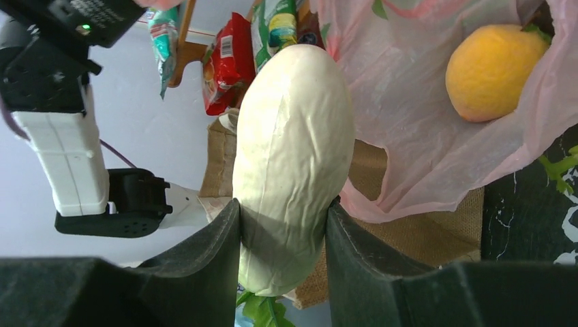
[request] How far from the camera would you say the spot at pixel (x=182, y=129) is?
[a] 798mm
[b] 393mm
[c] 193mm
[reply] [a] 798mm
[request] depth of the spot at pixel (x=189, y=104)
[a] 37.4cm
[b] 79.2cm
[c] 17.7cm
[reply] [b] 79.2cm
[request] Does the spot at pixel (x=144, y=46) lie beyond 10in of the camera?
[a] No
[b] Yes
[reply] [b] Yes
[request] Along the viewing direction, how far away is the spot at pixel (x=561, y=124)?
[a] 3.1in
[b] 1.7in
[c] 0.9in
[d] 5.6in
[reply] [d] 5.6in
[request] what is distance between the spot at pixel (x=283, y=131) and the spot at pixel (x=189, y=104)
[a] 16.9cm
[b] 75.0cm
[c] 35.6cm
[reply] [b] 75.0cm
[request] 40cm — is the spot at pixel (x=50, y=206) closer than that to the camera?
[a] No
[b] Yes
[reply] [a] No
